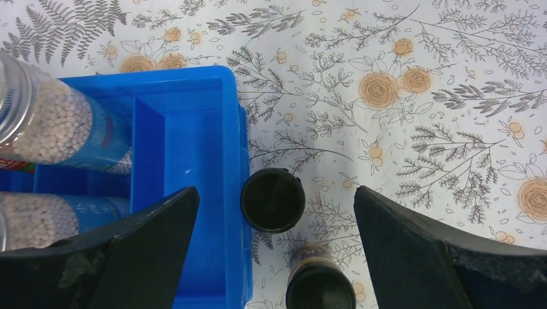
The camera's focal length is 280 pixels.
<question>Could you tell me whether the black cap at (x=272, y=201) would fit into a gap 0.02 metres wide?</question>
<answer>No</answer>
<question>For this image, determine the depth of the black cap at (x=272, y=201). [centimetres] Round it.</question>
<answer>Approx. 17 centimetres</answer>
